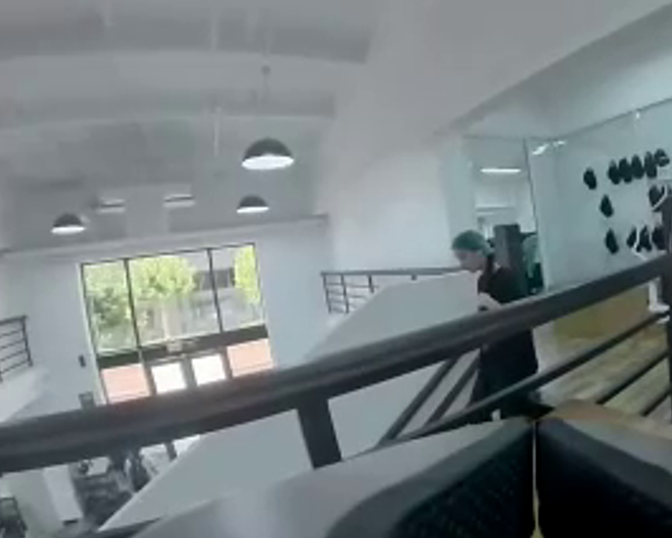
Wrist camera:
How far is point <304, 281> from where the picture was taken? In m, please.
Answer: 7.095
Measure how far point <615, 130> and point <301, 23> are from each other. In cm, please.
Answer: 357.5
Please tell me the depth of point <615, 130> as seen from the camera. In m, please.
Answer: 3.014
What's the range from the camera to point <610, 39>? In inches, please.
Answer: 54.8
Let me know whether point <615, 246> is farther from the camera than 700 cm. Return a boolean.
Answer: false
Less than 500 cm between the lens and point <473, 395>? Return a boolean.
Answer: true
